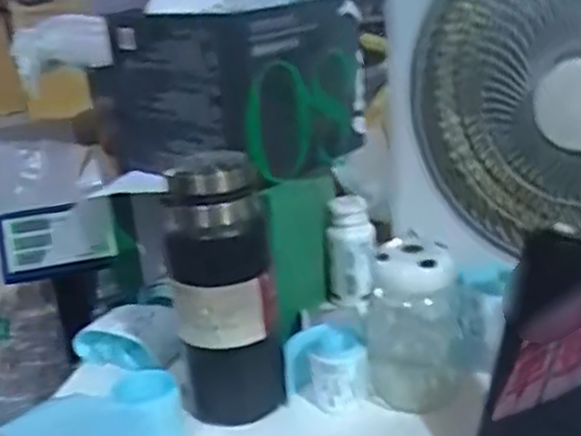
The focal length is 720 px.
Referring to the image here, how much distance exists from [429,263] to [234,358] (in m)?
0.17

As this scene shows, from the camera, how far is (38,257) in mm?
1507

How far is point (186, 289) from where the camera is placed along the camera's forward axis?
0.54m

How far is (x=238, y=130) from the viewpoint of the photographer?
634mm

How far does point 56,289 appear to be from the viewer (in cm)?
161.4

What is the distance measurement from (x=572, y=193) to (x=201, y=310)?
34.5 centimetres

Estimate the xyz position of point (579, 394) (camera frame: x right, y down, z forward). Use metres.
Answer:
(0.191, 0.117, 0.475)

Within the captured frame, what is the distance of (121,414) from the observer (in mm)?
549

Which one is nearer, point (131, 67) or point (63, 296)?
point (131, 67)

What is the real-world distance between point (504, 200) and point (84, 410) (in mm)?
421

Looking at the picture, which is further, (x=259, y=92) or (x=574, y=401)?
(x=259, y=92)

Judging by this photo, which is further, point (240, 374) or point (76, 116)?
point (76, 116)

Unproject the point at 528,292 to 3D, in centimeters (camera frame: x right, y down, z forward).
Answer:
(16.1, 5.0, 48.4)

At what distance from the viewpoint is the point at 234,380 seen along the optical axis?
1.901 feet

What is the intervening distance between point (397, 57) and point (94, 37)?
76.3 cm

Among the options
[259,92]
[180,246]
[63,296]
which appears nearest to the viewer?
[180,246]

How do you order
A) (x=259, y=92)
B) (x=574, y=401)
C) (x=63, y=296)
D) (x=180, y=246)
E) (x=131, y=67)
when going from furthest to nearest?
(x=63, y=296)
(x=131, y=67)
(x=259, y=92)
(x=180, y=246)
(x=574, y=401)

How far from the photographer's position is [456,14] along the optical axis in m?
0.68

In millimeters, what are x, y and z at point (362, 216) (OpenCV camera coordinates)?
(73, -2, 727)

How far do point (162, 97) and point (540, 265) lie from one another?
13.79 inches

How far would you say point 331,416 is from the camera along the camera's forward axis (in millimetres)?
584

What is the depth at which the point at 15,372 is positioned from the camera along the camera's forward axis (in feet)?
5.67

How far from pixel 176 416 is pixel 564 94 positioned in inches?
16.09
